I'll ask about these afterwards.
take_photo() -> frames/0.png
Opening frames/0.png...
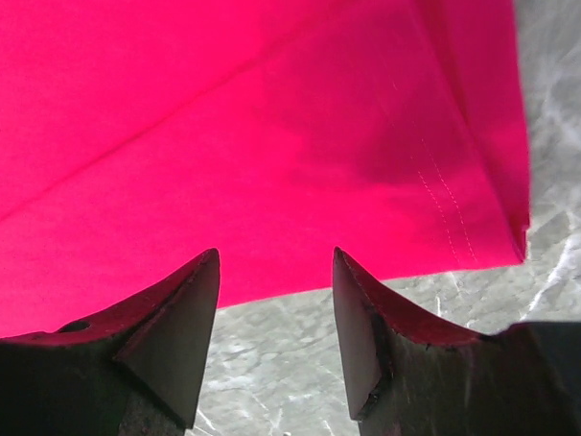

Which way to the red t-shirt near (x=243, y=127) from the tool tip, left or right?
Left.
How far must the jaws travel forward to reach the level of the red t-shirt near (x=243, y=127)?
About 48 mm.
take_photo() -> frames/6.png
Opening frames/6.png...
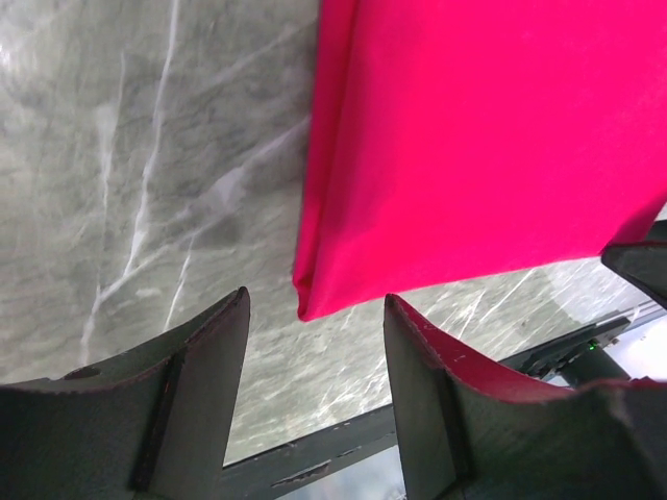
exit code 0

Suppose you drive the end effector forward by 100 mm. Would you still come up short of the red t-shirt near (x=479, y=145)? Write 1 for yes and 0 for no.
0
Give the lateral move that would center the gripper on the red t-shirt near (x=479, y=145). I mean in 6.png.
67 mm right.
